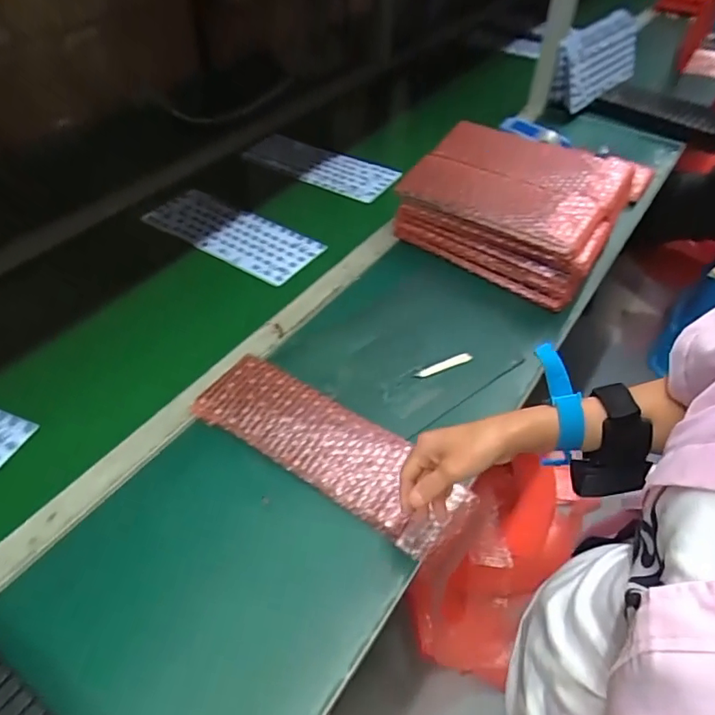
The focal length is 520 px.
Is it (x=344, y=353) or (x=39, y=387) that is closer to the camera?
(x=344, y=353)

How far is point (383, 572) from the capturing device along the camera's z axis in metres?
0.631

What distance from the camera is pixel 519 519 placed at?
127.1cm

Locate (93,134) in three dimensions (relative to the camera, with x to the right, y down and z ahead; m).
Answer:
(-0.709, -0.599, 1.395)

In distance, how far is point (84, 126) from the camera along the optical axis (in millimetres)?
1376

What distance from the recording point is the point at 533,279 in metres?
0.737

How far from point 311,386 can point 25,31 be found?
1.215m

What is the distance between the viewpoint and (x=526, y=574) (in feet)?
3.835

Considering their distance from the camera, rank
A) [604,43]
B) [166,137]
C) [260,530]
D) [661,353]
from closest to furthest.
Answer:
1. [260,530]
2. [604,43]
3. [166,137]
4. [661,353]

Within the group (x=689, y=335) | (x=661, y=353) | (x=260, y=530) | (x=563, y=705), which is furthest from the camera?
(x=661, y=353)

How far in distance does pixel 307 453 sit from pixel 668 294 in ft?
5.656

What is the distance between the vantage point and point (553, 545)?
123.7cm

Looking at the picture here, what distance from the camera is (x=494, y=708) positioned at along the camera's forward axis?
3.397 feet

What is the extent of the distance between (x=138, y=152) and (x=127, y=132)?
68mm

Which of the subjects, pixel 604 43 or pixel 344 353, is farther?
pixel 604 43

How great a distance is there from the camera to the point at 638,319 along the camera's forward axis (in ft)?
6.006

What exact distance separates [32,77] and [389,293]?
1192 millimetres

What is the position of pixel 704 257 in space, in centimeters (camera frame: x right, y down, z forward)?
(113.2, -32.5, 168.9)

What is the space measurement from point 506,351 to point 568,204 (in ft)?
0.741

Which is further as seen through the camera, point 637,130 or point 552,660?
point 637,130

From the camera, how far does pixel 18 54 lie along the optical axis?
1.265m

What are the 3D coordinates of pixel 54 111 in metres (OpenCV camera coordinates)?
(-0.791, -0.642, 1.353)

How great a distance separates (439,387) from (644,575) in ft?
1.227
